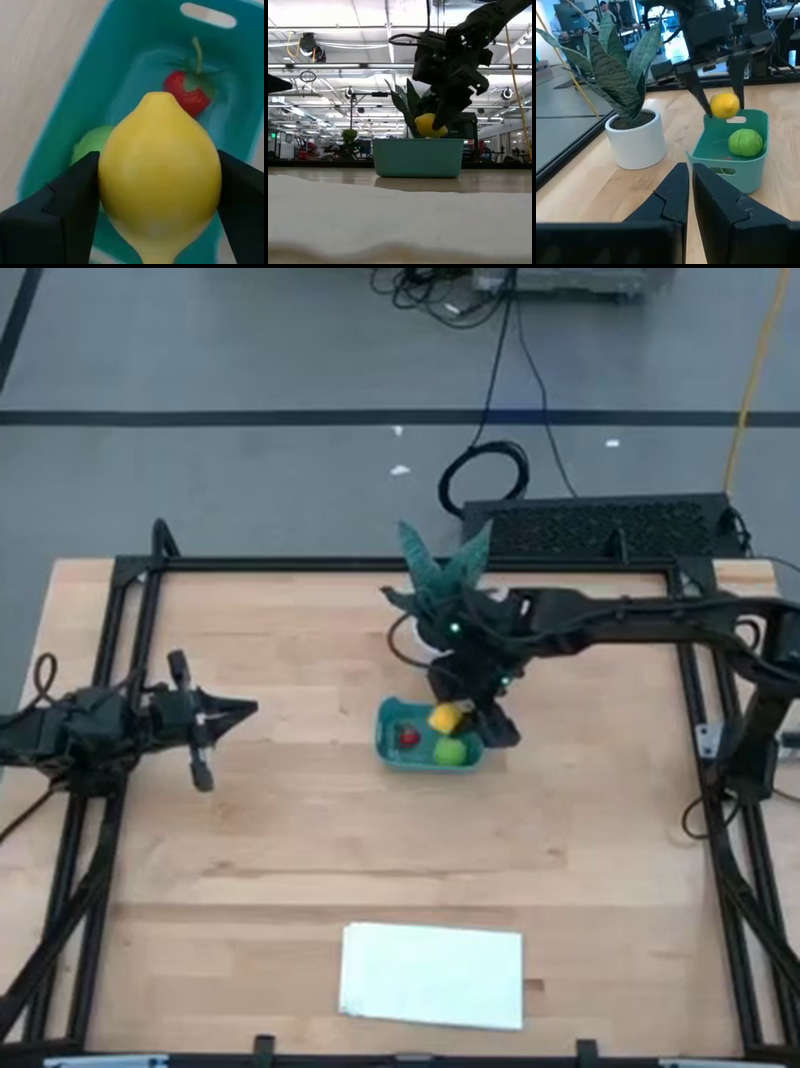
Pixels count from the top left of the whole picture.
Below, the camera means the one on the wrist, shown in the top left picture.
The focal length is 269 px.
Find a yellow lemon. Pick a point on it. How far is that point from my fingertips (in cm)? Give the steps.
Where the fingertips would meet: pixel (156, 162), depth ≈ 10.9 cm
Yellow lemon: pixel (159, 176), depth ≈ 7.7 cm
Forward = object depth − fingertip depth = 7.7 − 10.9 = -3.2 cm
Right of the fingertips ≈ -0.2 cm
Down from the fingertips ≈ -0.1 cm
Total distance = √(forward² + right² + down²) = √((-3.2)² + (-0.2)² + (-0.1)²) = 3.2 cm
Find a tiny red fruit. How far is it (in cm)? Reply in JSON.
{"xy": [189, 90], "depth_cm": 16.0}
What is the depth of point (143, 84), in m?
0.194
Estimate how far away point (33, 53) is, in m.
0.215
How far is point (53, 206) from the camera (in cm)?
6.2
